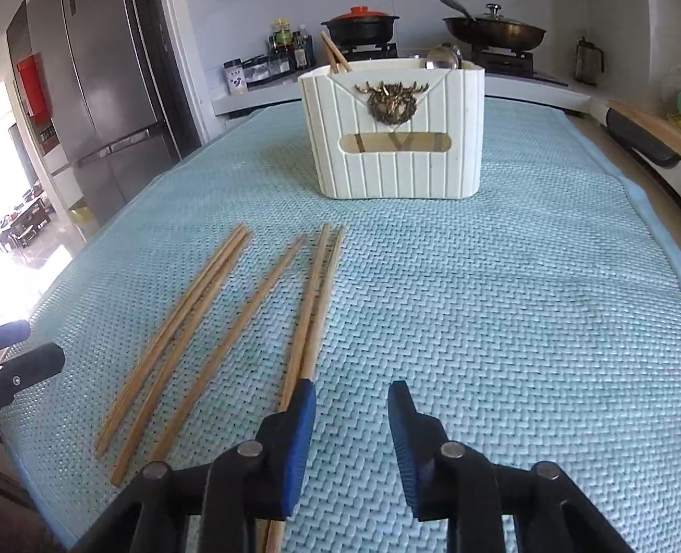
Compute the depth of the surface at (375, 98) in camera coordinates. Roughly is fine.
Around 23 centimeters
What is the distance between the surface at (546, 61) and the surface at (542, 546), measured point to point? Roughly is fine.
Around 143 centimeters
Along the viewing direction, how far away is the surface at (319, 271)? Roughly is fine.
Around 23 centimeters
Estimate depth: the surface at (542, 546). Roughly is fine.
Around 4 centimeters
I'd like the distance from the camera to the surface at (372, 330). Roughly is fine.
Around 19 centimeters
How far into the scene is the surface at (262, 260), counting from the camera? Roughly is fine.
Around 26 centimeters
